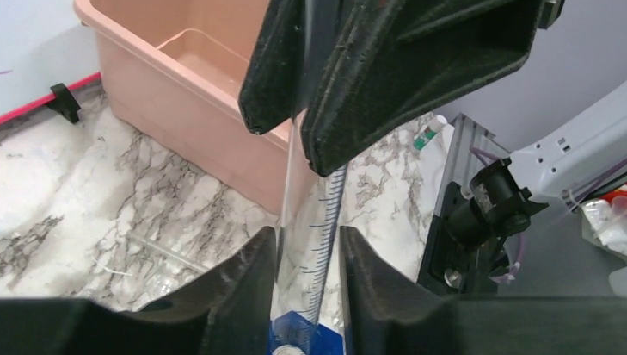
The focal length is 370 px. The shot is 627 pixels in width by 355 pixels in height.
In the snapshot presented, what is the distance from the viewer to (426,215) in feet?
1.861

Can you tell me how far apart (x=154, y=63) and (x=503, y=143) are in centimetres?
70.3

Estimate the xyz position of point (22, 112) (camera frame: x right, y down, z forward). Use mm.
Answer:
(-289, -64, 380)

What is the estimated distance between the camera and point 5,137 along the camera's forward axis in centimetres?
38.7

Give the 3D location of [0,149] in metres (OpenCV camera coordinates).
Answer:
(-0.310, -0.027, 0.378)

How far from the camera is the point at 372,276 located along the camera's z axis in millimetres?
91

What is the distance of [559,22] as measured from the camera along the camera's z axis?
1.951ft

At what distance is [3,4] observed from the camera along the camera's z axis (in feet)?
1.192

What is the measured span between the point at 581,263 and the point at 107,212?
751 mm

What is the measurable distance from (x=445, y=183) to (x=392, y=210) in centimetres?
14.0

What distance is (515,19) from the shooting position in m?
0.109

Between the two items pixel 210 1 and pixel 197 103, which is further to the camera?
pixel 210 1

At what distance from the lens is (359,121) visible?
94 millimetres

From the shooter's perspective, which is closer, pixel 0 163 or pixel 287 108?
pixel 287 108

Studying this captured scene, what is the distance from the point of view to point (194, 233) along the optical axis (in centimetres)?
40.6

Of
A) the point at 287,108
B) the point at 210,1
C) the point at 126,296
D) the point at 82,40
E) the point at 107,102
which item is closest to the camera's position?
the point at 287,108

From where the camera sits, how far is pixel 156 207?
0.406 metres

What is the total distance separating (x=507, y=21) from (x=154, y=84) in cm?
32.4

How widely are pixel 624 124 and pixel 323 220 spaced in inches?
15.18

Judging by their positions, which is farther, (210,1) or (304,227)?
(210,1)

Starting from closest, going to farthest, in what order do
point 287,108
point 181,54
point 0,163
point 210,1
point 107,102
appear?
point 287,108 → point 0,163 → point 107,102 → point 210,1 → point 181,54

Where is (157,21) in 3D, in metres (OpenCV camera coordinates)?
(-0.185, -0.185, 0.453)

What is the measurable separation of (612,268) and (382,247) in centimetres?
51.1
